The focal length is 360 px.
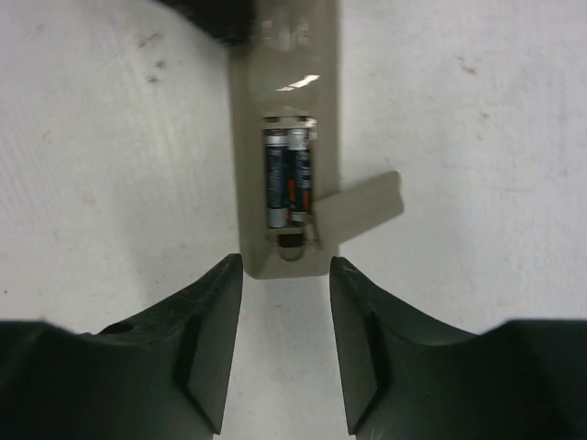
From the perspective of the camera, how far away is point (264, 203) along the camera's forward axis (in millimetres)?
160

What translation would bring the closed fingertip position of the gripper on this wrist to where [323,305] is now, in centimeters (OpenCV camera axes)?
(2.0, 2.9, 5.1)

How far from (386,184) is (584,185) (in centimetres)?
11.3

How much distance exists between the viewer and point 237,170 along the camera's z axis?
0.528 feet

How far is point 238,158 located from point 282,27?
5.6 centimetres

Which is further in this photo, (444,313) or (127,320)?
(444,313)

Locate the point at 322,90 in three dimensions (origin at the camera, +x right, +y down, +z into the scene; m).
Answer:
(0.013, -0.054, 0.153)

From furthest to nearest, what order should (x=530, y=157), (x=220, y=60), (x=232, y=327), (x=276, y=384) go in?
(x=276, y=384) → (x=530, y=157) → (x=220, y=60) → (x=232, y=327)

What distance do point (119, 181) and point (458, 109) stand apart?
17.1cm

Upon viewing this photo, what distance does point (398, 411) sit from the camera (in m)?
0.065

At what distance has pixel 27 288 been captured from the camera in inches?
7.33

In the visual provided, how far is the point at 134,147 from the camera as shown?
6.80 inches

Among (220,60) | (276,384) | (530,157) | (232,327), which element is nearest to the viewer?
(232,327)

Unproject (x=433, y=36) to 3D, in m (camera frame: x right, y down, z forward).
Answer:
(0.067, -0.087, 0.170)

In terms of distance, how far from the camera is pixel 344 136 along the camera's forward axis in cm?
17.9

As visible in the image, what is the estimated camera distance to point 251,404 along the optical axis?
0.697 feet

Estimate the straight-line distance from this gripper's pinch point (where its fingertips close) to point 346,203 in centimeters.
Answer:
4.1

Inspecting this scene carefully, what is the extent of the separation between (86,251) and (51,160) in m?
0.047

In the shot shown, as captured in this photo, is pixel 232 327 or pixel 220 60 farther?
pixel 220 60

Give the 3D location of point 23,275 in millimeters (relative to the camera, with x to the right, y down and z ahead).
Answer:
(-138, 29, 184)

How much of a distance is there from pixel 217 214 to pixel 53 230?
8.3 cm

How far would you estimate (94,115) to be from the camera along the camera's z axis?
0.168 m

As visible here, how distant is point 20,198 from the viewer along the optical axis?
17.5 cm

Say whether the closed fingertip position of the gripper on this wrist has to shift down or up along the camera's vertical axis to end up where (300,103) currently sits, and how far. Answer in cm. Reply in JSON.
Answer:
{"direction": "up", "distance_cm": 6.7}

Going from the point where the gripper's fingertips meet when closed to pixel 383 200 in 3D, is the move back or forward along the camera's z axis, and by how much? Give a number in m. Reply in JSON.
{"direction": "forward", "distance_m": 0.029}

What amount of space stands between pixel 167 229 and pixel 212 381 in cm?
10.1
